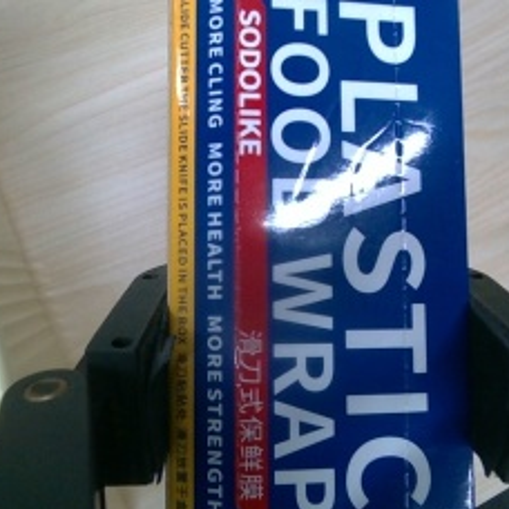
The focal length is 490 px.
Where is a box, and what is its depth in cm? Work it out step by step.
Location: (318, 260)
Edges: (170, 267), (465, 267)
Size in the image = 465 − 170 = 295 px
Physical size ≈ 5.3 cm
Depth = focal length × physical size ÷ size in the image = 490 × 5.3 ÷ 295 = 8.8 cm
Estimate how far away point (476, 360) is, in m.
0.083
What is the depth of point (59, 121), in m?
0.297
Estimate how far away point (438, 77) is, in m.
0.091
